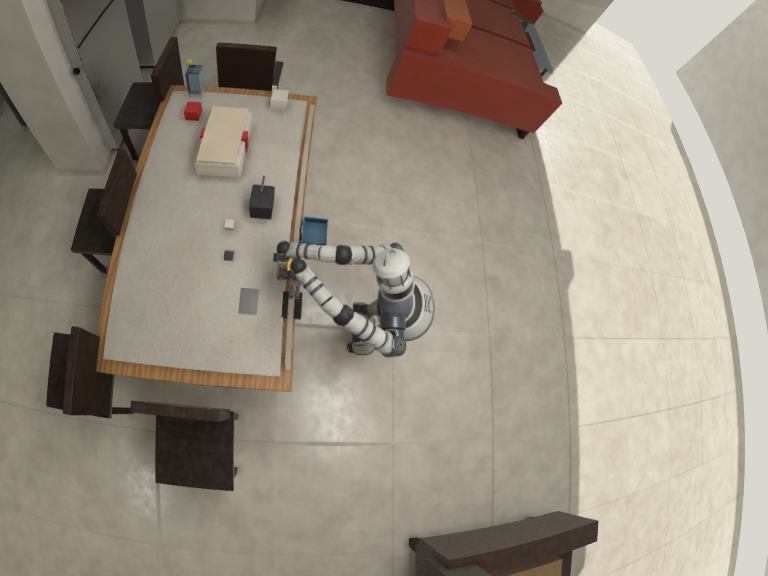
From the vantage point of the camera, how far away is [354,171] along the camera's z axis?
10.235ft

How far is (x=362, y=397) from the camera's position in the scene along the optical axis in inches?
102.71

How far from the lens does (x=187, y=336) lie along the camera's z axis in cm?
173.5

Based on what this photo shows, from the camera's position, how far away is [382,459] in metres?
2.514

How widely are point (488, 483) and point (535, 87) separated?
3428mm

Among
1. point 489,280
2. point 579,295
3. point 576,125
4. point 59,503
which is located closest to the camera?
point 59,503

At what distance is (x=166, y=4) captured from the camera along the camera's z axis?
102.48 inches

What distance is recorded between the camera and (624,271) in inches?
146.29

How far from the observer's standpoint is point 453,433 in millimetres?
2702

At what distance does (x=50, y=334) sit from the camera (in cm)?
208.1

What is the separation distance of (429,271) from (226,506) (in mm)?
2256

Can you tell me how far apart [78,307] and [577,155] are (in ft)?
16.748

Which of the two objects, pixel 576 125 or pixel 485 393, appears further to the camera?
pixel 576 125

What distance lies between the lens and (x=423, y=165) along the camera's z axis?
3332mm

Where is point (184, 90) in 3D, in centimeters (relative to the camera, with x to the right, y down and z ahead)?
(-131.3, -129.9, 212.8)

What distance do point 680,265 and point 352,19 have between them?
200.34 inches

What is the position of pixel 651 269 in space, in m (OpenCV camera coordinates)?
(3.154, -0.218, 3.888)

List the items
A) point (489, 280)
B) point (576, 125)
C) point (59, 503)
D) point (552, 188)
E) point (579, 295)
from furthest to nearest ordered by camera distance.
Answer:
point (576, 125) → point (552, 188) → point (579, 295) → point (489, 280) → point (59, 503)

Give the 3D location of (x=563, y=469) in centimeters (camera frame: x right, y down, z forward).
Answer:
(152.4, 154.1, 285.1)

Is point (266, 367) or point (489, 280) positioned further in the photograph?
point (489, 280)

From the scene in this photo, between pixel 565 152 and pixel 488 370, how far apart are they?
2.753 m

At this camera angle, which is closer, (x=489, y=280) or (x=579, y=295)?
(x=489, y=280)

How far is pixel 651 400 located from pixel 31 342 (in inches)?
219.49
